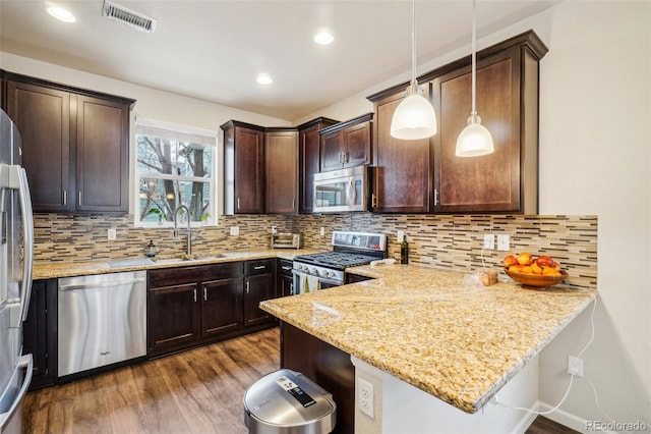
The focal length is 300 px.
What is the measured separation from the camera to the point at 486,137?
162 centimetres

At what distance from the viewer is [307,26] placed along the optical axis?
7.50 feet

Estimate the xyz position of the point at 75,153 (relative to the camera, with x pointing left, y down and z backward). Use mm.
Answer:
(2220, -565, -2699)

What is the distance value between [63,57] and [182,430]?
3.23 metres

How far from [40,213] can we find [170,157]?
4.42 ft

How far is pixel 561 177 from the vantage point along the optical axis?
2.04 metres

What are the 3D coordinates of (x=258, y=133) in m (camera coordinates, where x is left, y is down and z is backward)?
(0.86, -1.07, -3.90)

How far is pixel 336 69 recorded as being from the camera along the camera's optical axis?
299cm

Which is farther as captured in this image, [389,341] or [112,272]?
[112,272]

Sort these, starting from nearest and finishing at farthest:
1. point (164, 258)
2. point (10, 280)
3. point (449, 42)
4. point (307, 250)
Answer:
1. point (10, 280)
2. point (449, 42)
3. point (164, 258)
4. point (307, 250)

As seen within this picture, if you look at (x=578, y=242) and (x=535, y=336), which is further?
(x=578, y=242)

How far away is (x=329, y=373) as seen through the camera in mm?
1389

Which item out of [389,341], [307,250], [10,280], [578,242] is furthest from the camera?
[307,250]

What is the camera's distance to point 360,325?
4.09ft

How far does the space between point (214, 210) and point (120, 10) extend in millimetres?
2256

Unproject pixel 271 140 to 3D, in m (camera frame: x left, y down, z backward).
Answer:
(0.71, -1.00, -3.94)

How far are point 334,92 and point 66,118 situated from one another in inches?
102

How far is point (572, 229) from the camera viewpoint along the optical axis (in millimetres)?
1989

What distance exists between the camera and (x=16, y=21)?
2.22 m

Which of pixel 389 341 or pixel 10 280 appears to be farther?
pixel 10 280

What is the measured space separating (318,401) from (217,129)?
3.50 metres

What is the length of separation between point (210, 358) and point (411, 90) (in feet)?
9.42

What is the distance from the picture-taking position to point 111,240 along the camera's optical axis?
3.14 metres
